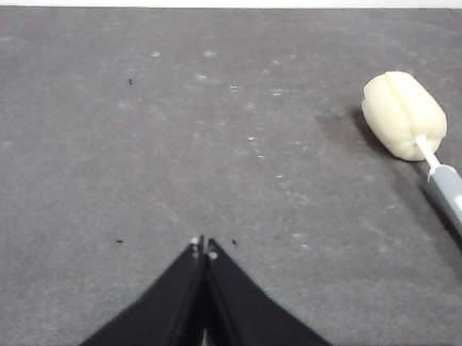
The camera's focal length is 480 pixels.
In the real world, the longest dimension of the sponge is about 83 mm.
Relative to the camera, the sponge sits at a depth of 388 mm.
